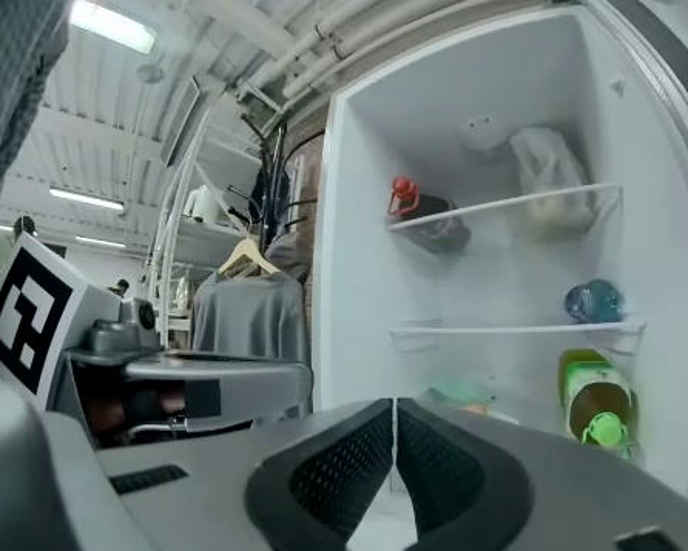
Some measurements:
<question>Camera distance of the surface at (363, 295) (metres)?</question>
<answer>0.376 metres</answer>
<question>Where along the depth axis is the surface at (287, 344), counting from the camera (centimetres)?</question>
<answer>55.6 centimetres</answer>
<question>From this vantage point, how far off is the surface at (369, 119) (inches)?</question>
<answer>16.6 inches</answer>
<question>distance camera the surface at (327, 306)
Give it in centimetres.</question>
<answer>32.6 centimetres</answer>
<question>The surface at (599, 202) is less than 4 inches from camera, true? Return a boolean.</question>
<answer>false</answer>
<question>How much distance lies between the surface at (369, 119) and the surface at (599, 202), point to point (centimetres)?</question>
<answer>46.0 centimetres</answer>
